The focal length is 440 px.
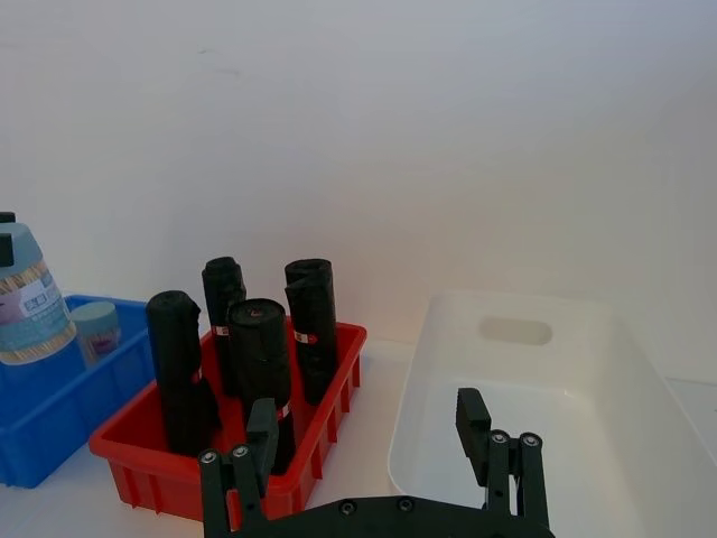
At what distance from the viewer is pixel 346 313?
2.053 feet

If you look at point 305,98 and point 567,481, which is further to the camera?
point 305,98

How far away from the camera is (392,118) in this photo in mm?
510

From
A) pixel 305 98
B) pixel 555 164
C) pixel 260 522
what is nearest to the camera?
pixel 260 522

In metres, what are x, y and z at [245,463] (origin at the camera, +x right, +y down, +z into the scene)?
(-0.035, 0.061, 0.138)

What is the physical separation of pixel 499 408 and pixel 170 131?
54.2cm

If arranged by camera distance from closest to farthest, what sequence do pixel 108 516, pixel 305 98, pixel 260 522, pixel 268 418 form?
1. pixel 260 522
2. pixel 268 418
3. pixel 108 516
4. pixel 305 98

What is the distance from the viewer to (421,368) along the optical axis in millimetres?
426

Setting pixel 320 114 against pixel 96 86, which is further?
pixel 96 86

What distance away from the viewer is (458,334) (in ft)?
1.67

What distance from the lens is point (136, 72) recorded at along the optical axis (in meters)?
0.58

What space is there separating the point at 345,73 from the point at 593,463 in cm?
47.7

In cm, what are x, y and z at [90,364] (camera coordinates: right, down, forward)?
(-32.4, 11.6, 53.2)

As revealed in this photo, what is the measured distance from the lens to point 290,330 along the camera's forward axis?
53.2 cm

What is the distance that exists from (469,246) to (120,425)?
1.344 feet

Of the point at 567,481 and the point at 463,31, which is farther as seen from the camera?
the point at 463,31

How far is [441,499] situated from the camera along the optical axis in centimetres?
38.5

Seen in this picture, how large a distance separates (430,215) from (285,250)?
0.683 feet

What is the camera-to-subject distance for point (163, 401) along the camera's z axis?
0.39 metres

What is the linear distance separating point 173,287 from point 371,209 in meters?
0.35

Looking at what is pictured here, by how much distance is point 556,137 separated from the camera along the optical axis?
1.534ft

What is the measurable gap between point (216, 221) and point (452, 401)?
1.306 ft

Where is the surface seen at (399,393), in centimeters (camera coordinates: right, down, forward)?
(4.9, 14.4, 51.0)
